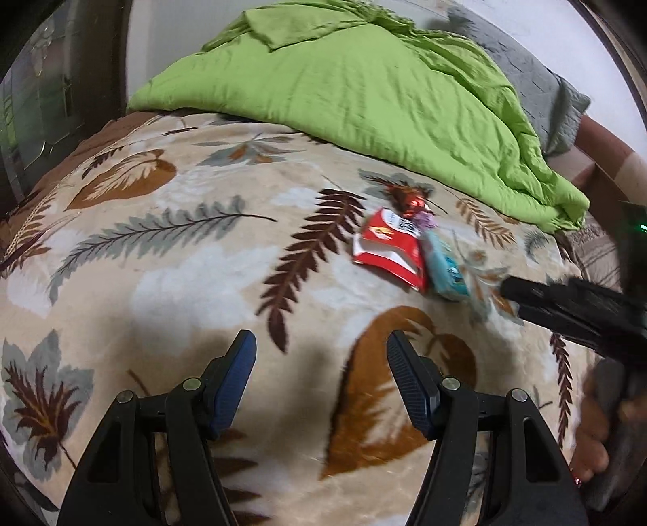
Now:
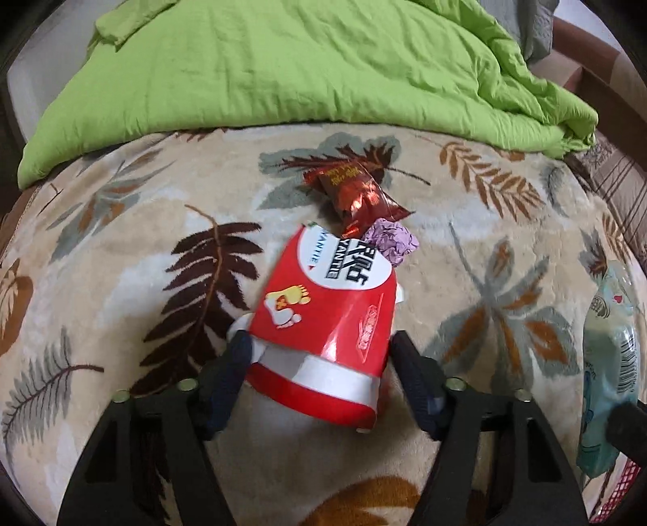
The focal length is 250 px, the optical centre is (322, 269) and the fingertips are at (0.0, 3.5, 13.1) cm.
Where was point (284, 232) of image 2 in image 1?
[376, 206]
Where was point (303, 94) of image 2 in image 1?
[388, 142]
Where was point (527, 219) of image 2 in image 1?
[501, 247]
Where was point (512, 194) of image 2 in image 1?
[496, 234]
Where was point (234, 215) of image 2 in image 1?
[350, 190]
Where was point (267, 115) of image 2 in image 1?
[362, 147]
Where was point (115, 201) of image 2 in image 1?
[262, 154]
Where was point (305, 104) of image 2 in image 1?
[387, 149]
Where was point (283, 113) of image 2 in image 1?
[372, 150]
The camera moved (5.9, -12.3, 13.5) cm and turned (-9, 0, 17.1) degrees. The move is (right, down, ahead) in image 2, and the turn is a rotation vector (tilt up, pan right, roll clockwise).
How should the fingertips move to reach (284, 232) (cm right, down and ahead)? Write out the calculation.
Match in image 1: (376, 206)
Lens distortion: too large to triangulate
Depth: about 16.2 cm
Right of the camera = (x - centre x) * depth / focal length = (284 - 322) * 16.2 / 250 = -2.5 cm
Down from the camera = (y - centre y) * depth / focal length = (232 - 269) * 16.2 / 250 = -2.4 cm
Offset = (right, down, depth) - fingertips = (-2.5, -2.4, 16.2) - (0.0, 3.5, 13.1) = (-2.5, -5.9, 3.1) cm
Would the fingertips close on that exact spot? no
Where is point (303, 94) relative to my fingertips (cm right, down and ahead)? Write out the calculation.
Match in image 1: (388, 142)
Lens distortion: too large to triangulate
Depth: about 23.4 cm
Right of the camera: about -2.1 cm
Down from the camera: about -20.2 cm
Offset = (right, down, depth) - fingertips = (-2.1, -20.2, 23.4) - (0.0, 3.5, 13.1) = (-2.1, -23.7, 10.3) cm
Would the fingertips close on that exact spot? no
